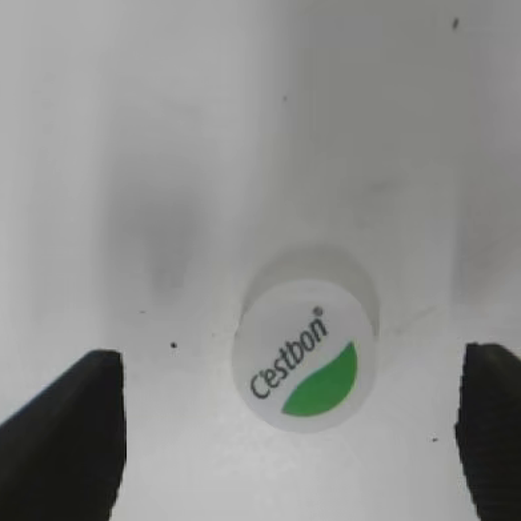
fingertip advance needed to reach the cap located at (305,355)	1.4 cm
